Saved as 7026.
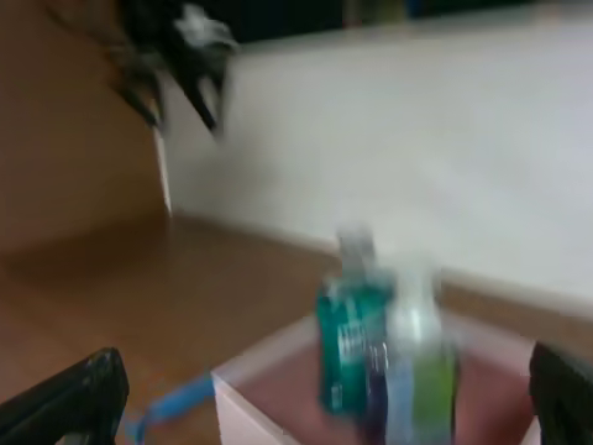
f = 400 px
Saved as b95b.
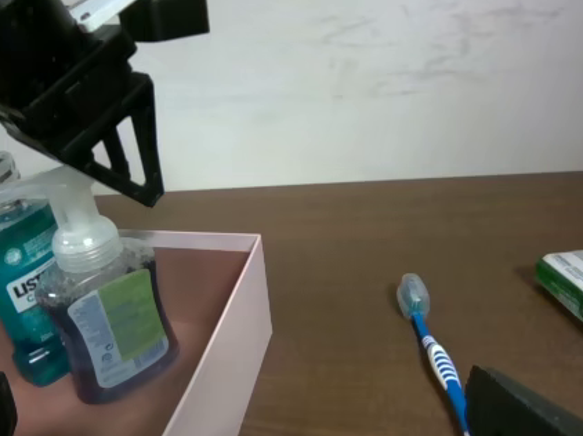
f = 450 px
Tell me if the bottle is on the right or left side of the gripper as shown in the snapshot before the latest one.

right

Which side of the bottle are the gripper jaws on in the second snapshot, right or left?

right

